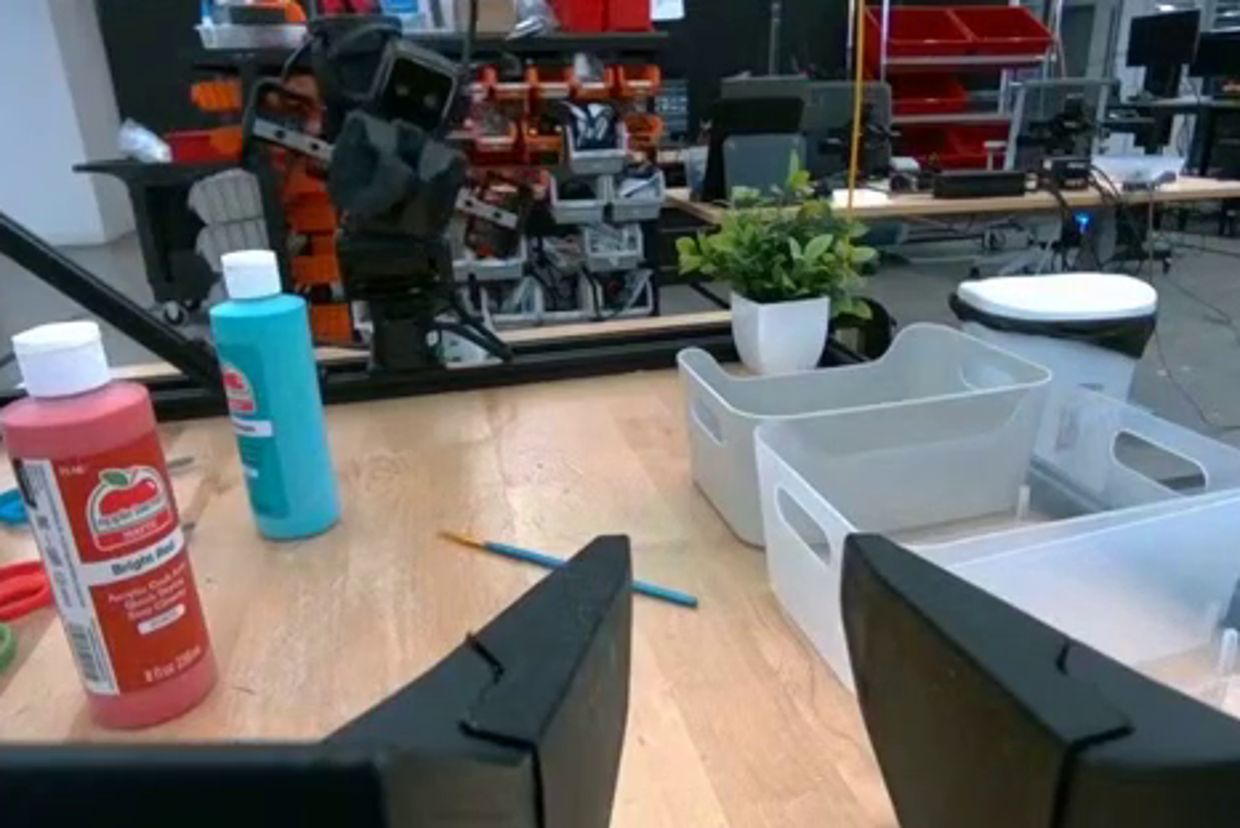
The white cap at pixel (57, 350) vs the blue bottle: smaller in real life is the white cap.
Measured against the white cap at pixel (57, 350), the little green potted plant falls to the right in the image.
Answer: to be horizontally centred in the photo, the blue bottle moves right.
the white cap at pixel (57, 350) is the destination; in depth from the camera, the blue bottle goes closer
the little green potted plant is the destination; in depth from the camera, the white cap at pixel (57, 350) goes farther
